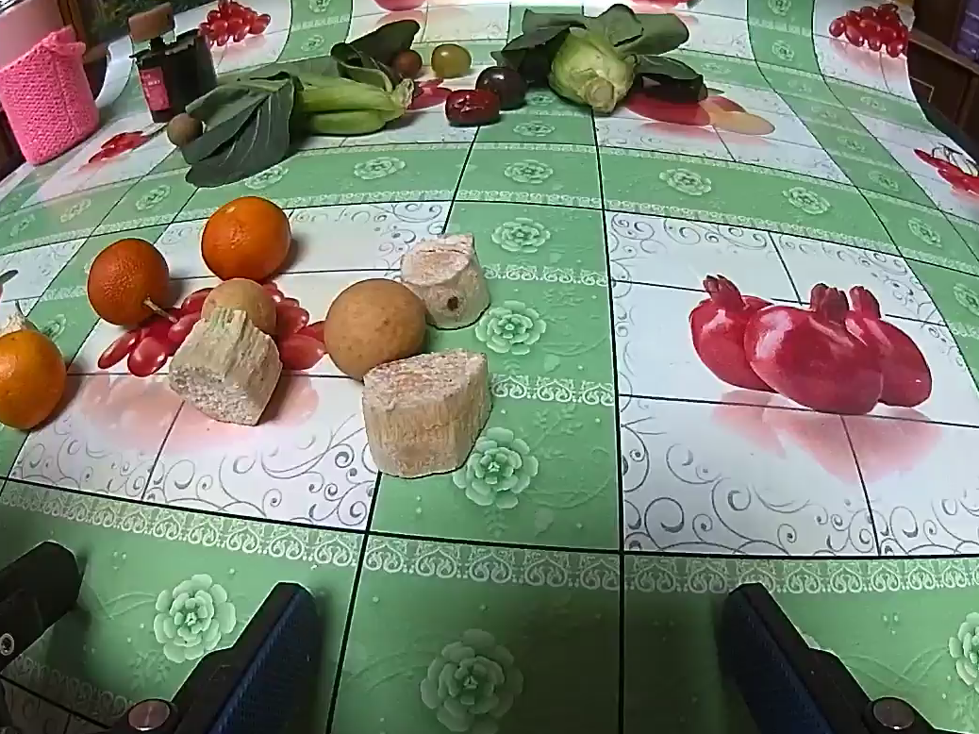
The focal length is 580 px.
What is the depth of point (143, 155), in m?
0.29
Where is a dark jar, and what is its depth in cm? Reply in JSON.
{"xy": [176, 71], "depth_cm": 29.9}
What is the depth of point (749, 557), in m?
0.12
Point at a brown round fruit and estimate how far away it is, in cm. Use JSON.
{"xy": [375, 322], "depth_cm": 14.2}
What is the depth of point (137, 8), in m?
0.83
